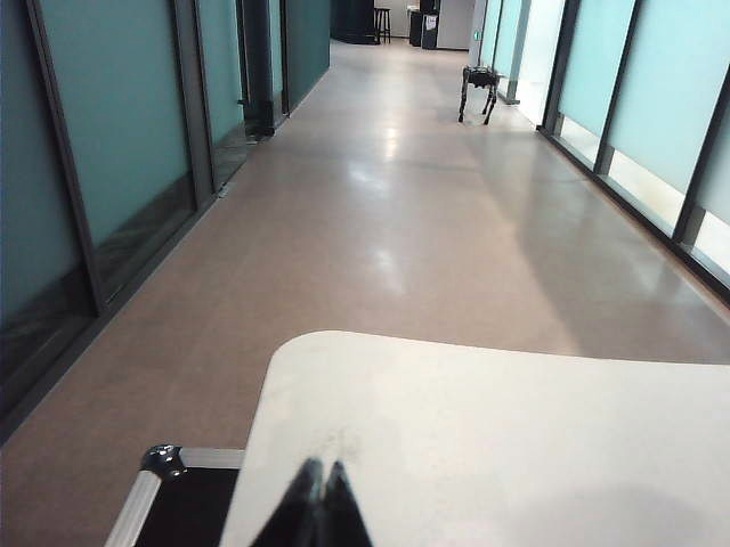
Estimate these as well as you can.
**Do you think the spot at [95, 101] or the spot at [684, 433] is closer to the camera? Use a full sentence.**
Of the spot at [95, 101] and the spot at [684, 433], the shallower in depth is the spot at [684, 433].

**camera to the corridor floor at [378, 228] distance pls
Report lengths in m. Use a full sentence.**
From the look of it, the corridor floor at [378, 228] is 2.29 meters from the camera.

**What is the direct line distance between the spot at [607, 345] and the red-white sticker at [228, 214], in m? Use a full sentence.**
This image doesn't seem to have a red-white sticker in it.

